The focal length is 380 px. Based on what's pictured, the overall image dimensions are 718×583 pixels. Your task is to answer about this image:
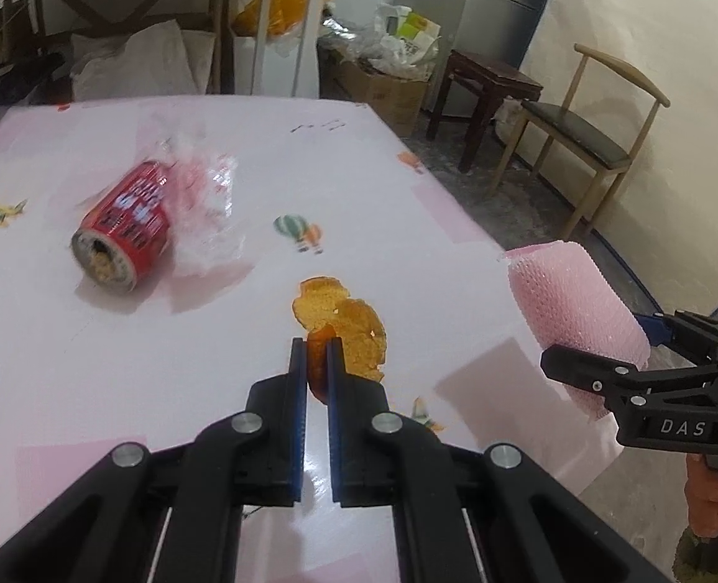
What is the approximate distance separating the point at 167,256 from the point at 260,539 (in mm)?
226

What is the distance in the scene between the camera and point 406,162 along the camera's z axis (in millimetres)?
472

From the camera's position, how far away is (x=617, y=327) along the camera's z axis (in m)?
0.193

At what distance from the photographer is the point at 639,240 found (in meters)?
1.279

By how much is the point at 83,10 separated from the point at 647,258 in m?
2.543

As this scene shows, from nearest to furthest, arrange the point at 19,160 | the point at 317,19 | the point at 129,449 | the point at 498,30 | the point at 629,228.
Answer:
the point at 129,449, the point at 19,160, the point at 317,19, the point at 629,228, the point at 498,30

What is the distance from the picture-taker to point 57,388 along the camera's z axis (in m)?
0.187

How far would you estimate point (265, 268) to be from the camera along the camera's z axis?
0.303 meters

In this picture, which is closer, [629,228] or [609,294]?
[609,294]

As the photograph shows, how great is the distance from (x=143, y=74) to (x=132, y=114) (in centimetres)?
78.4

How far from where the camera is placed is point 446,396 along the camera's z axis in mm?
261

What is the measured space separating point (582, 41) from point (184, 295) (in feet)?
6.268

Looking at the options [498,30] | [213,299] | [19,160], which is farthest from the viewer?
[498,30]

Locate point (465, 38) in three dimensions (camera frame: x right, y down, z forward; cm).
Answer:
(55.2, -119.9, 151.2)

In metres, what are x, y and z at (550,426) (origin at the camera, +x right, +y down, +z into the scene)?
(0.150, 0.106, 0.259)

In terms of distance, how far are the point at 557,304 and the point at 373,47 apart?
5.213 ft

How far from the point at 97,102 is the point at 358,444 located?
0.640 m

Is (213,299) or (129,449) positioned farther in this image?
(213,299)

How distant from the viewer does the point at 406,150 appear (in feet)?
1.648

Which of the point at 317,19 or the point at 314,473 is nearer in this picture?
the point at 314,473

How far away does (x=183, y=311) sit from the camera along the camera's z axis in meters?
0.256

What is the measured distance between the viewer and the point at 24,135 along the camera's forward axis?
1.169 ft

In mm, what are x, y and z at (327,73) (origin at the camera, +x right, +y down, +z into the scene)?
(-131, -1021, 1591)
